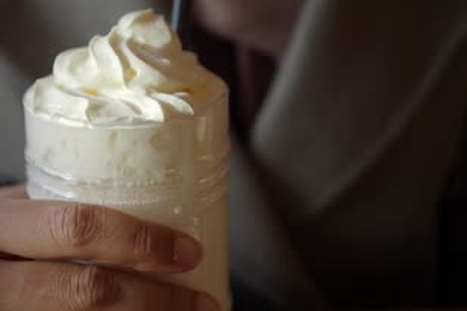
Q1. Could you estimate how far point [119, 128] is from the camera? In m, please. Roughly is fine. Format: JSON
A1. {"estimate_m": 0.42}

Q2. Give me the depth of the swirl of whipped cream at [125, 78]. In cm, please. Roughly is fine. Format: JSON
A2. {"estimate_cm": 44}

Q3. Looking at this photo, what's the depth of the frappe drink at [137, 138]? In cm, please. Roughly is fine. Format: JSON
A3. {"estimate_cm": 42}

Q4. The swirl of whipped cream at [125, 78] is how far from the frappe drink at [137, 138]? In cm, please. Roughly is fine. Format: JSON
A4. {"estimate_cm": 3}

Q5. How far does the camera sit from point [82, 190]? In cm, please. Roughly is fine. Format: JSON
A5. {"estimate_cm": 43}

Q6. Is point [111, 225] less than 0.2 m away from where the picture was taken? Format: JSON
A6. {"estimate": false}

